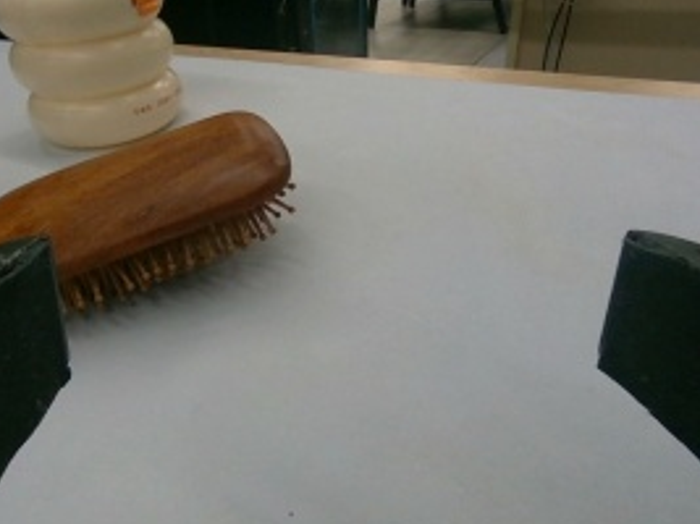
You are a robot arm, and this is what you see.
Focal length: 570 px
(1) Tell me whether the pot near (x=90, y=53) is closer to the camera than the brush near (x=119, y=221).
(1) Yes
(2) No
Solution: (2) No
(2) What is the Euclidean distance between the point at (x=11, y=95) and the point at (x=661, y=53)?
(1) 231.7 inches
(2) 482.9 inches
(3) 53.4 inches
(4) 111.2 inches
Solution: (3) 53.4 inches
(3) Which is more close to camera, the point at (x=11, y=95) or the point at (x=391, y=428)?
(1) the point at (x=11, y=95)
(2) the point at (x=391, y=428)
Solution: (2) the point at (x=391, y=428)
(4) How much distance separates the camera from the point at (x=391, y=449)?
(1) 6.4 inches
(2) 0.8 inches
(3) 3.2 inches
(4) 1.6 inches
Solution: (1) 6.4 inches
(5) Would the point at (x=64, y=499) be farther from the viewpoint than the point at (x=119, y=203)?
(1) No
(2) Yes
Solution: (1) No
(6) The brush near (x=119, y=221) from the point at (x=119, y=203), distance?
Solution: 0.3 inches
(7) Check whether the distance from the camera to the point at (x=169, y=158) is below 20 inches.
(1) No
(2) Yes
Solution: (2) Yes
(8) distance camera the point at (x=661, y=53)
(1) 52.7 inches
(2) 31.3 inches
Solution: (1) 52.7 inches
